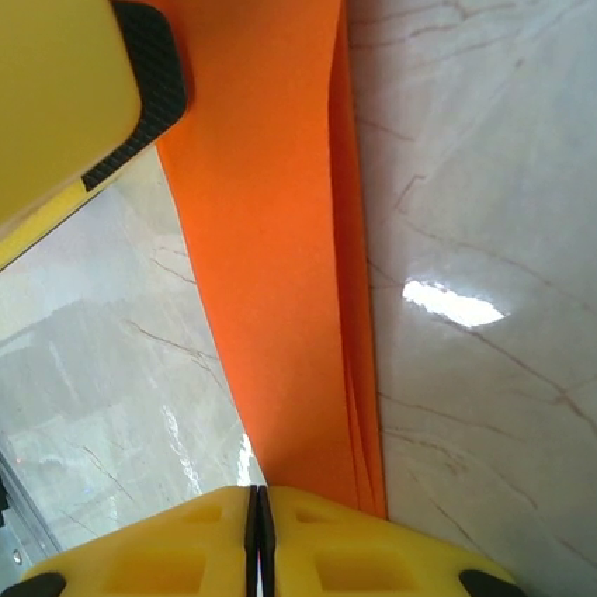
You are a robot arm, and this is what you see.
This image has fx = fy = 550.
Vertical TCP aim correction toward the orange sheet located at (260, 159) (wrist cam): up
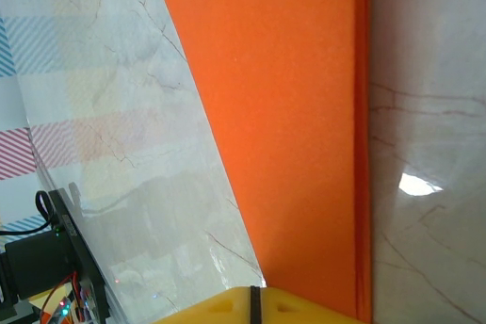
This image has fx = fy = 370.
Vertical TCP aim correction toward the orange sheet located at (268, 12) (wrist cam): up
